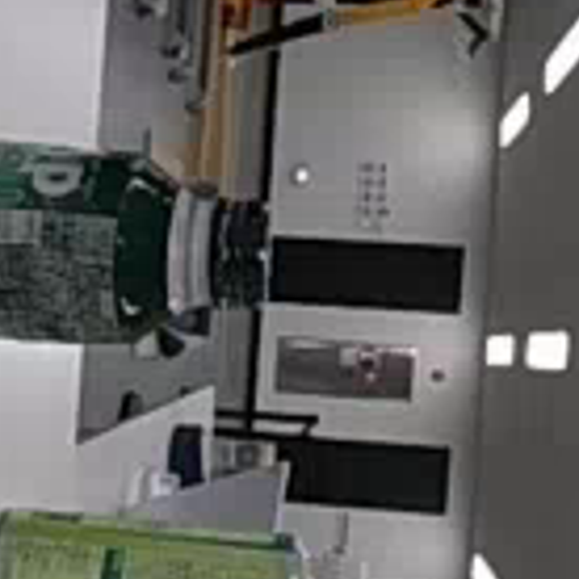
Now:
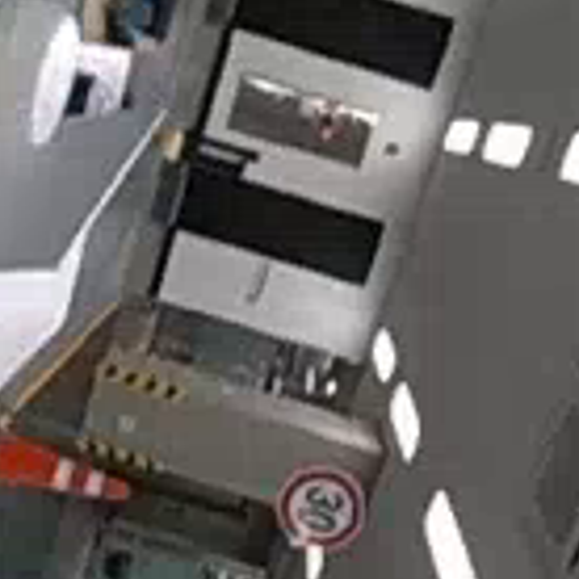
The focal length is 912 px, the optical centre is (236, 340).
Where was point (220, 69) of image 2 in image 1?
[257, 342]
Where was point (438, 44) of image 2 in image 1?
[454, 271]
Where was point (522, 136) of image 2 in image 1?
[560, 341]
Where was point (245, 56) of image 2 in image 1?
[278, 325]
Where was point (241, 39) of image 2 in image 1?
[271, 311]
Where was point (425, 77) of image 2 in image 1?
[451, 303]
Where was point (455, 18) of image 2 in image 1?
[463, 246]
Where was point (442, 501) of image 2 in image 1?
out of view
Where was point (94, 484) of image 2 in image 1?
out of view
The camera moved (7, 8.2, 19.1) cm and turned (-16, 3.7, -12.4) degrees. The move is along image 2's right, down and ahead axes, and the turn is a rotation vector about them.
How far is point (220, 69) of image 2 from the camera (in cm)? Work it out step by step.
Same point in image 1: (257, 342)
Lens distortion: small
Corrected for the turn = (257, 342) rotated by (16, -3.7, 12.4) degrees = (225, 81)
Shift in y = 81 - 69 = 12 px
Pixels from centre = 81 - 340 = -259 px
Depth = (focal length · move down - pixels from centre · move ahead) / shift = (912 · 8.2 - (-259) · 19.1) / 12 = (7478.4 - (-4946.9)) / 12 = 12425.3 / 12 = 1035.4 cm
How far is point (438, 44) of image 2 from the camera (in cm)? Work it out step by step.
Same point in image 1: (454, 271)
Lens distortion: small
Corrected for the turn = (454, 271) rotated by (16, -3.7, 12.4) degrees = (441, 53)
Shift in y = 53 - 44 = 9 px, too small to triangulate
Depth ≈ 1009.6 cm
